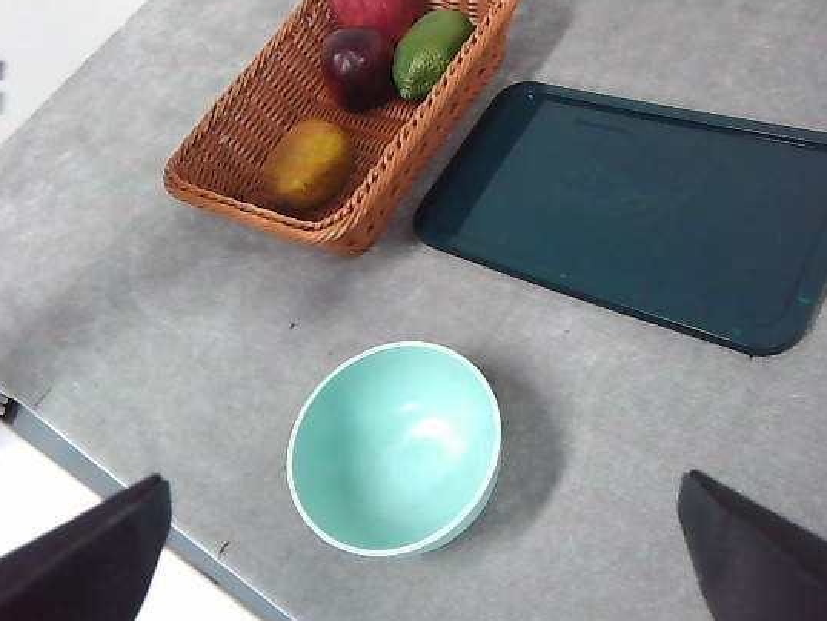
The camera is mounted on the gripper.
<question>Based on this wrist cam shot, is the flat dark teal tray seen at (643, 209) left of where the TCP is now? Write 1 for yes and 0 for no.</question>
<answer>0</answer>
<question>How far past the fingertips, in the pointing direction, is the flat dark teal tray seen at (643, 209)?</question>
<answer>13.7 inches forward.</answer>
